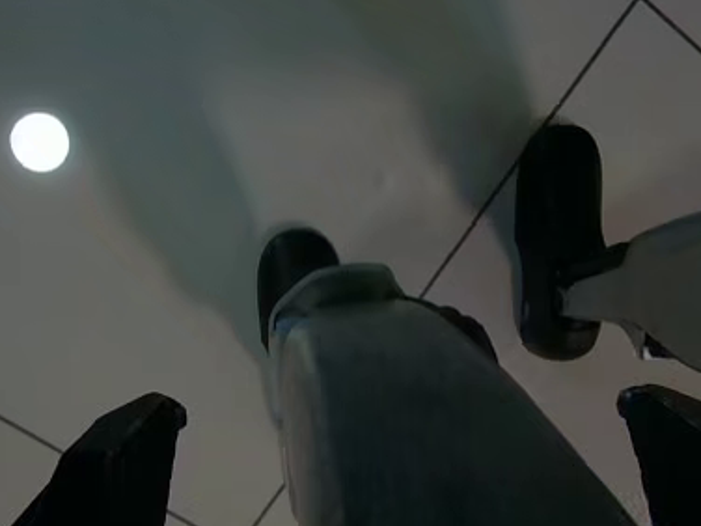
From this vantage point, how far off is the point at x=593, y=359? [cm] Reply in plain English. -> In this image, the depth of the point at x=593, y=359 is roughly 65.4 centimeters.
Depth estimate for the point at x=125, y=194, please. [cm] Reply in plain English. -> The depth of the point at x=125, y=194 is 57.4 centimeters.
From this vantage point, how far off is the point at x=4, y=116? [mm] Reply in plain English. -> Looking through the camera, the point at x=4, y=116 is about 555 millimeters away.
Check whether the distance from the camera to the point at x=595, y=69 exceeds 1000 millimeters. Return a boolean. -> false
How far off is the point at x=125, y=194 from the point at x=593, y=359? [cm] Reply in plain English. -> The 3D distance between the point at x=593, y=359 and the point at x=125, y=194 comes to 40.9 centimeters.
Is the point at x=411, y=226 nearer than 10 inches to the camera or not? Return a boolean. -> false
